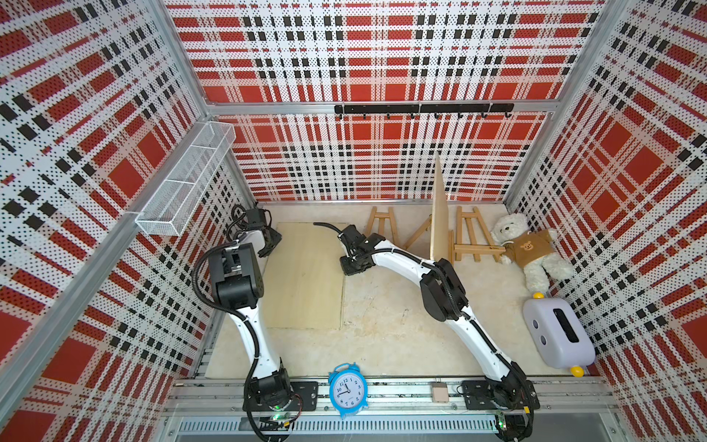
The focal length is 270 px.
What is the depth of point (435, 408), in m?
0.741
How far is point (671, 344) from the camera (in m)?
0.602
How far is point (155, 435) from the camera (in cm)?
69.8
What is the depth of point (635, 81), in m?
0.677
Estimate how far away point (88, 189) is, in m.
0.548
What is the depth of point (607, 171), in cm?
75.7
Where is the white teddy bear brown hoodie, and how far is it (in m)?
(533, 251), 0.969 m
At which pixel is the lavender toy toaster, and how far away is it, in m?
(556, 330), 0.773 m
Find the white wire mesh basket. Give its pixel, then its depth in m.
(168, 212), 0.692 m
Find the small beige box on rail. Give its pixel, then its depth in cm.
(439, 390), 74.7 cm
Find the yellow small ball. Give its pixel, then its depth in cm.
(577, 372), 74.1 cm
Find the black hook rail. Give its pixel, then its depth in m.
(386, 108), 0.895 m
